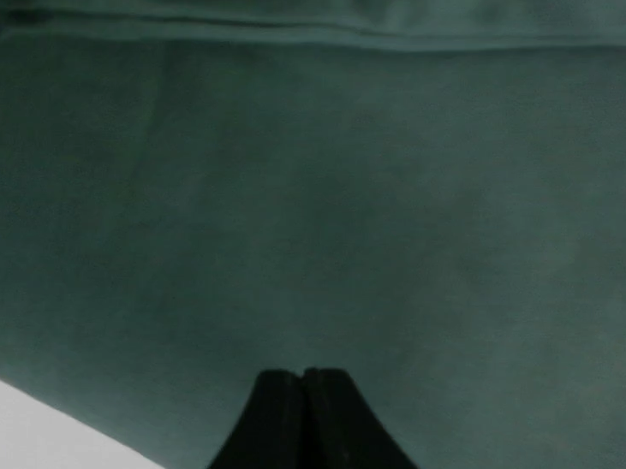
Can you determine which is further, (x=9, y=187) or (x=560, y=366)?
(x=9, y=187)

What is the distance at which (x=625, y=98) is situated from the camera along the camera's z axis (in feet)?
0.502

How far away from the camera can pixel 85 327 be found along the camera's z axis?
18.4cm

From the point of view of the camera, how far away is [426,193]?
0.166 meters

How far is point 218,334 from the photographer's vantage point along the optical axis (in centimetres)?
17.7

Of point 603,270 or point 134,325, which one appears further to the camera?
point 134,325

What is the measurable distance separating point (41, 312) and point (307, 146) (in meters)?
0.077

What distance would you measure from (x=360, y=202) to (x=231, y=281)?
0.035 meters

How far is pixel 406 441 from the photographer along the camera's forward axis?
0.556ft

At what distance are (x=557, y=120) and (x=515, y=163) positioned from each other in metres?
0.012

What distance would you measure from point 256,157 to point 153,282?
0.039 meters

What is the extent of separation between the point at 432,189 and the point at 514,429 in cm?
5.3

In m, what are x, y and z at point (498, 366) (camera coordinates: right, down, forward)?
(0.038, 0.027, 0.164)

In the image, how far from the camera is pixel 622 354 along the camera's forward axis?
156 millimetres

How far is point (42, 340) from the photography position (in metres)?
0.187

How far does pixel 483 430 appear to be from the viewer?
0.548 ft

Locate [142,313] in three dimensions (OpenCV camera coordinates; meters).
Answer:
(-0.040, 0.019, 0.183)

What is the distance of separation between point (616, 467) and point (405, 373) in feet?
0.151

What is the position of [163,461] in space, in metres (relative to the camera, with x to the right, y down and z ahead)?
(-0.036, 0.055, 0.188)

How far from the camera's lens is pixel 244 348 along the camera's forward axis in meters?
0.176
